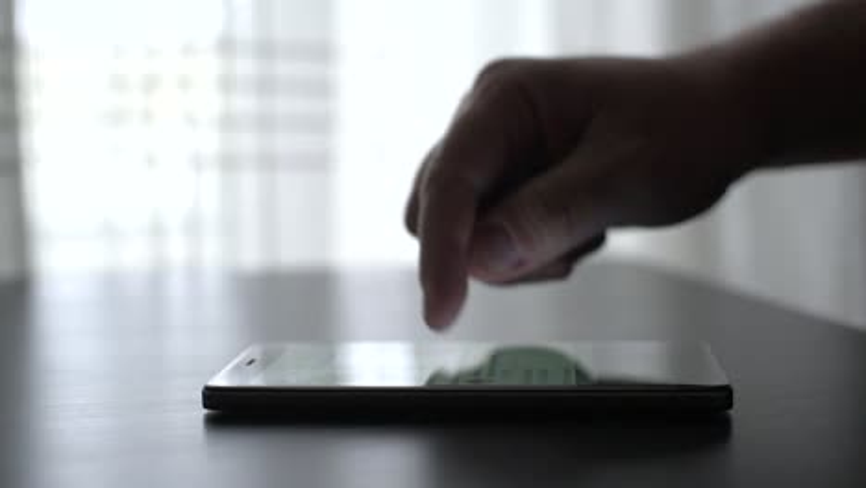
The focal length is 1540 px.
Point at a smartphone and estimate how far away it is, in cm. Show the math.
Pixel: (472, 379)
Endpoints: (206, 387), (724, 376)
Apparent span = sqrt((724 - 206)^2 + (387 - 376)^2) = 518 px
Actual span: about 14.4 cm
Depth = focal length * actual span / apparent span = 1540 * 14.4 / 518 = 42.8 cm
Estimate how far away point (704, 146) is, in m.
0.541
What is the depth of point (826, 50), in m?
0.550
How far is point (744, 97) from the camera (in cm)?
54.6
